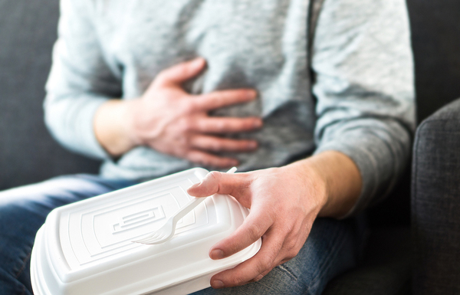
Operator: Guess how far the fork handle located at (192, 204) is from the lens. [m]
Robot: Its depth is about 0.543 m.
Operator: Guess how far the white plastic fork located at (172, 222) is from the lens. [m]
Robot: Its depth is about 0.523 m.
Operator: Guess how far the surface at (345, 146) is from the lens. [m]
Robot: Its depth is about 0.741 m.
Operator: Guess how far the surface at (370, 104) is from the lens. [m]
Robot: Its depth is about 0.799 m.
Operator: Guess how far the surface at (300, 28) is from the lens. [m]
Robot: Its depth is about 0.812 m.
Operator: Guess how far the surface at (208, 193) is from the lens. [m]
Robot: Its depth is about 0.544 m.
